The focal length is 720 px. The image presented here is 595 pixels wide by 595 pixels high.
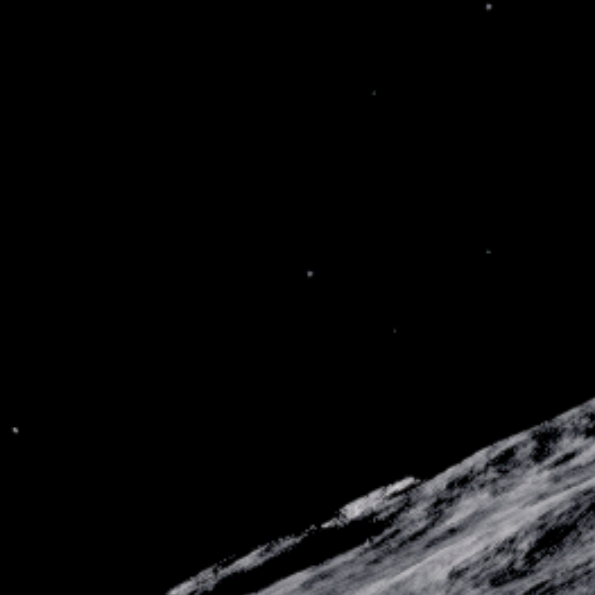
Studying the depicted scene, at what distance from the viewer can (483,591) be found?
38.5 meters

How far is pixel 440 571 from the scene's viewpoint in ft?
170

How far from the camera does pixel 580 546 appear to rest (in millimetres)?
40802

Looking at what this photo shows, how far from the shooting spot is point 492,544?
52856mm

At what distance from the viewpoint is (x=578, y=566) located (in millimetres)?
34120
